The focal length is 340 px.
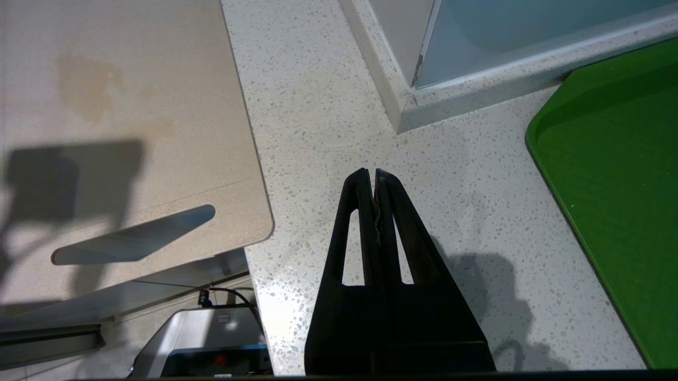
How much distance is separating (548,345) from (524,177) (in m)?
0.151

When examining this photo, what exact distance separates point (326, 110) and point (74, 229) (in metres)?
0.268

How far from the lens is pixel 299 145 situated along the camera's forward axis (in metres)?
0.348

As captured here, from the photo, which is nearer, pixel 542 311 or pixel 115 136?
pixel 542 311

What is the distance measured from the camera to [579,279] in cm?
29.5

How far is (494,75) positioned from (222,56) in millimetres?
299

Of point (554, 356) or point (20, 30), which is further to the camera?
point (20, 30)

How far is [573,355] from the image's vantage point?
0.902 feet

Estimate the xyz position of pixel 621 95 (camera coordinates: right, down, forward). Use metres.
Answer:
(0.292, -0.099, 0.348)

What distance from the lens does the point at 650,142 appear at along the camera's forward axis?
0.333 meters

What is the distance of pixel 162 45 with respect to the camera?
40.5 cm

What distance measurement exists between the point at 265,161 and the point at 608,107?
35.9 centimetres

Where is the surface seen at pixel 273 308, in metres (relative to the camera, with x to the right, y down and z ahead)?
(-0.057, 0.102, 0.296)

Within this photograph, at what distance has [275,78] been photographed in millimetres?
379

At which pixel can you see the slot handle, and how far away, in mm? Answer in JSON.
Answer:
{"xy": [132, 235], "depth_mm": 320}

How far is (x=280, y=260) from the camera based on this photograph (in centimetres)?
30.9

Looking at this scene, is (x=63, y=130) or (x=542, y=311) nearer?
(x=542, y=311)

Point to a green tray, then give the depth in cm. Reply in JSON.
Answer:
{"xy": [614, 174], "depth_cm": 32.3}

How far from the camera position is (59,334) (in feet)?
3.083
